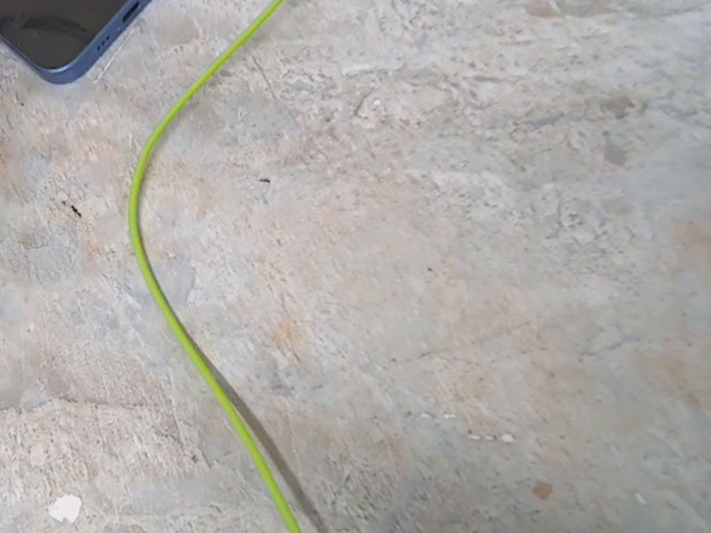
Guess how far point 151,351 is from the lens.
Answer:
18.4 cm
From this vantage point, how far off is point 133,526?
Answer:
17.1 cm
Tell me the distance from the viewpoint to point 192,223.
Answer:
19.6 cm
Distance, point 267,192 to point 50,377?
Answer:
8.1 cm
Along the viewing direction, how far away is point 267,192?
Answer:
19.8 cm
